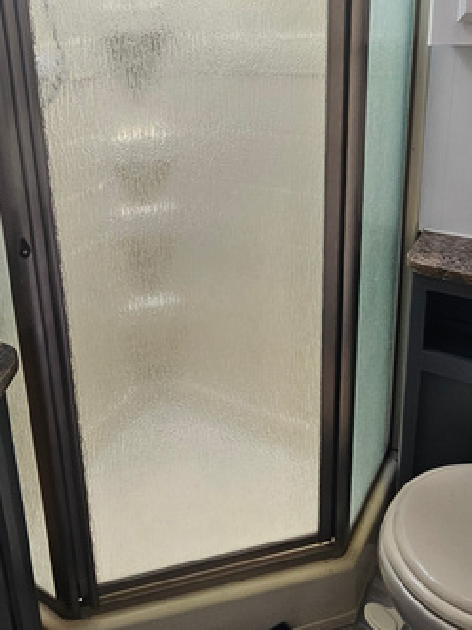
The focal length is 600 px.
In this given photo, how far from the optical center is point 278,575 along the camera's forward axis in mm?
1684

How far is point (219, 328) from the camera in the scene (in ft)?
4.75

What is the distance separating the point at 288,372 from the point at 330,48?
2.53 feet

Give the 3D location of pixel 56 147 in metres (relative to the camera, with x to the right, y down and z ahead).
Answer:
(-0.35, -0.33, 1.09)

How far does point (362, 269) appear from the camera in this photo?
148cm

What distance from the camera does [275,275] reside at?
1.42m

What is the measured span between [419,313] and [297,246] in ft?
1.63

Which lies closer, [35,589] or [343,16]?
[343,16]

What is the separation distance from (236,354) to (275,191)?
1.37 feet

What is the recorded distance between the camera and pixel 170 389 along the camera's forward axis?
147cm

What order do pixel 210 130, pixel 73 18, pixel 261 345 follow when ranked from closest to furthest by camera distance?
pixel 73 18 → pixel 210 130 → pixel 261 345

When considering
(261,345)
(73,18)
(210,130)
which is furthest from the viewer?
(261,345)

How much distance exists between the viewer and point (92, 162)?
3.78ft

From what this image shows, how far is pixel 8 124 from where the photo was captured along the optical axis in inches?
39.7

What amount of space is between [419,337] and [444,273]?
212mm

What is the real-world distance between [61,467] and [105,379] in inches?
7.9

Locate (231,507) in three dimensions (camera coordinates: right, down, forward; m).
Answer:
(-0.02, 0.46, 1.65)

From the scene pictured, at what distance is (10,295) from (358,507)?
1.16m

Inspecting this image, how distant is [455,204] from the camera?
5.63ft

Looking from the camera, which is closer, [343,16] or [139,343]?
[343,16]

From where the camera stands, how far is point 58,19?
998 mm

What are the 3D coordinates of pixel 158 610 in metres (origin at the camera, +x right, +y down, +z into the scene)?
(-0.19, 0.68, 1.59)

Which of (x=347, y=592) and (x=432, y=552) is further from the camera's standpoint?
(x=347, y=592)
